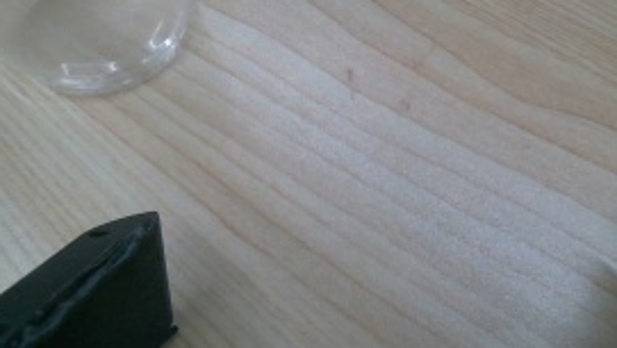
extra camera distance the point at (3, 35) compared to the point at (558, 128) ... 3 centimeters
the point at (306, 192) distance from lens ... 11 centimeters
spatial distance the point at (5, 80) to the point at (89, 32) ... 2 centimeters
